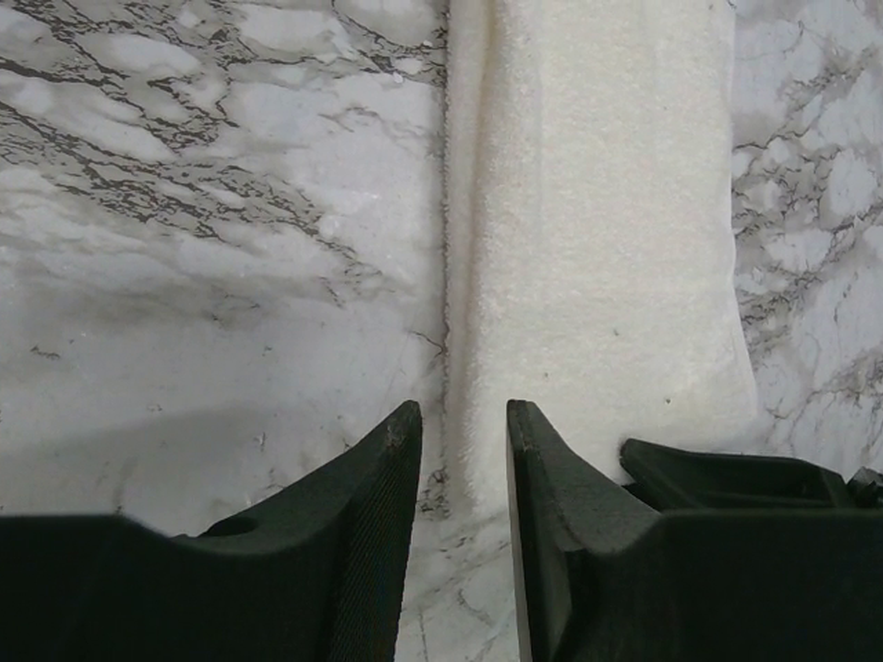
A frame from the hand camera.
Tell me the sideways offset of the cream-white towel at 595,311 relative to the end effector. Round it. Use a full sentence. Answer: Compared with the fingertips, the cream-white towel at 595,311 sits off to the side by 2 inches to the right.
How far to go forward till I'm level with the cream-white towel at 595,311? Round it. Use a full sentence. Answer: Looking down the gripper's axis, the fingertips are behind the cream-white towel at 595,311 by 3 inches.
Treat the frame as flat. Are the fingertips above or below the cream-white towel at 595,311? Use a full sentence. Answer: The fingertips appear below the cream-white towel at 595,311 in the frame.
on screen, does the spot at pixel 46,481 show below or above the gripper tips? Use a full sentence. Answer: The spot at pixel 46,481 appears below the gripper tips in the picture.
